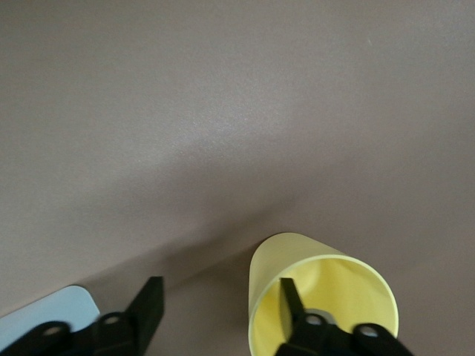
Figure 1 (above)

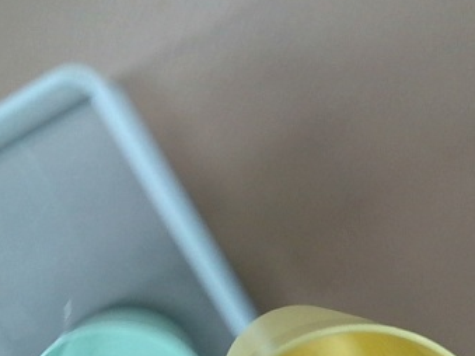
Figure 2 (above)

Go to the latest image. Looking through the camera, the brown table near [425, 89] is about 35 cm away.
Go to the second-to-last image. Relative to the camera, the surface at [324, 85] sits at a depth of 21 cm.
